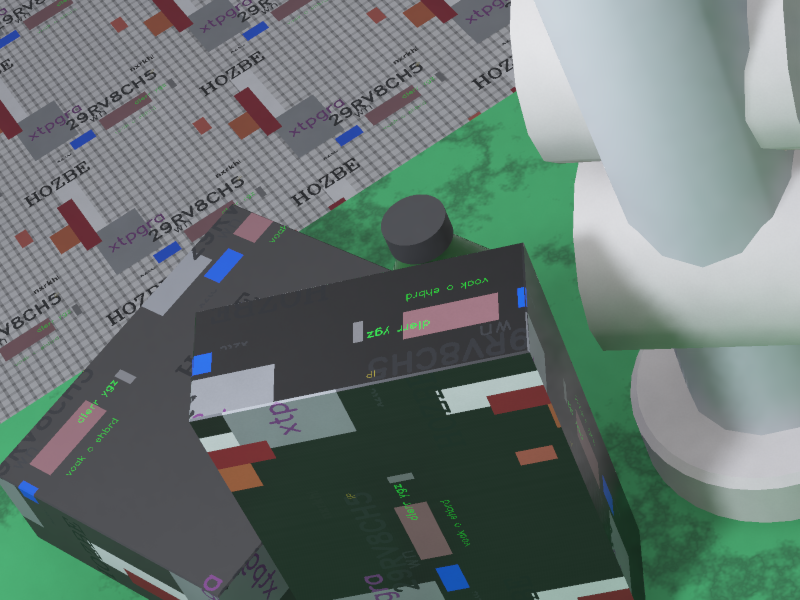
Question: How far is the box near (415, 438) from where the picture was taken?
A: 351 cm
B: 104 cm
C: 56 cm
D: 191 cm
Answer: B: 104 cm

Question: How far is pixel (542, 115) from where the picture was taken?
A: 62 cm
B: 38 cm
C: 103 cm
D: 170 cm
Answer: C: 103 cm

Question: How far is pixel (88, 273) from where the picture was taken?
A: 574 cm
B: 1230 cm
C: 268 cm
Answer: C: 268 cm

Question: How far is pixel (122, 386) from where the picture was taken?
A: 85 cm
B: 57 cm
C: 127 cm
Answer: C: 127 cm

